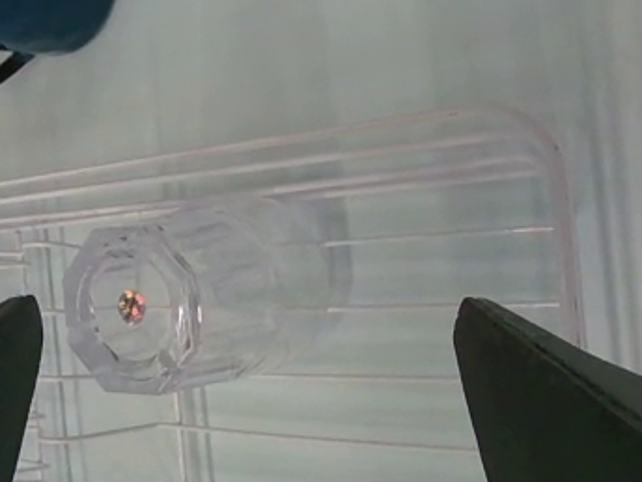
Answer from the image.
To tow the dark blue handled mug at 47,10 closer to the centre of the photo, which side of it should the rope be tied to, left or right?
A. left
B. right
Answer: B
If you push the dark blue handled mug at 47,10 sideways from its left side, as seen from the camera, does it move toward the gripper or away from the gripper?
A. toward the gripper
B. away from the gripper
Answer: A
